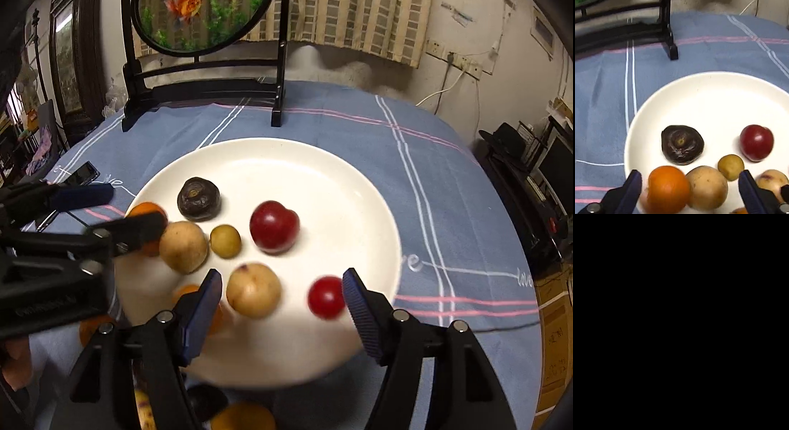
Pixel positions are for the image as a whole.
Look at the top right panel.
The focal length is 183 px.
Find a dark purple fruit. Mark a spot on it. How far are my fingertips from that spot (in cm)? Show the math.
Where the fingertips would meet: at (688, 172), depth ~ 13.1 cm
Dark purple fruit: at (682, 145), depth ~ 19.1 cm
Ahead = object depth - fingertip depth = 19.1 - 13.1 = 6.0 cm
Right of the fingertips ~ -0.7 cm
Down from the fingertips ~ -1.4 cm
Distance = sqrt(ahead**2 + right**2 + down**2) = sqrt(6.0**2 + (-0.7)**2 + (-1.4)**2) = 6.2 cm
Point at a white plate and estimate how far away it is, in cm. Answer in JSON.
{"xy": [718, 97], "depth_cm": 26.1}
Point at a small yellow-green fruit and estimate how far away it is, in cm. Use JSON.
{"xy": [730, 167], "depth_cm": 17.9}
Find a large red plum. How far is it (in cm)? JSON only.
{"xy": [756, 142], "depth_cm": 18.5}
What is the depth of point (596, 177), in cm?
18.0
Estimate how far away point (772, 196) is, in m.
0.083
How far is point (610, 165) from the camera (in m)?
0.198
